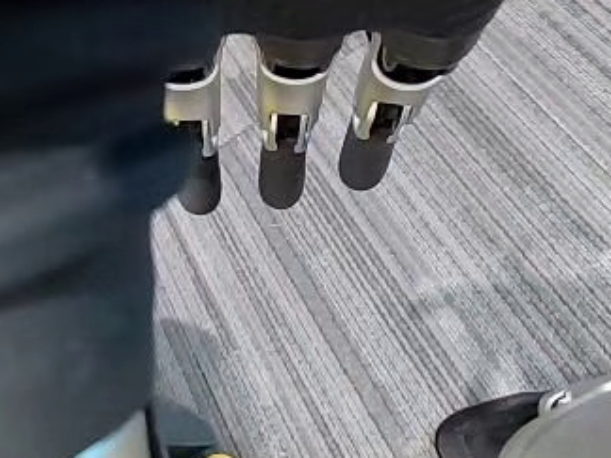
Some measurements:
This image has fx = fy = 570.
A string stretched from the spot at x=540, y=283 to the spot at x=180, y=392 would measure 391 millimetres.
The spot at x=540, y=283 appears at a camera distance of 560 millimetres.
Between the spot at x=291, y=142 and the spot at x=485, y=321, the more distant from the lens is the spot at x=485, y=321.
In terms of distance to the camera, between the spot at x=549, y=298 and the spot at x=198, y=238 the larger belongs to the spot at x=198, y=238.
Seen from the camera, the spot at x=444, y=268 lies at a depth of 585 millimetres.
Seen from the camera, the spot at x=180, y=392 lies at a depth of 628 millimetres.
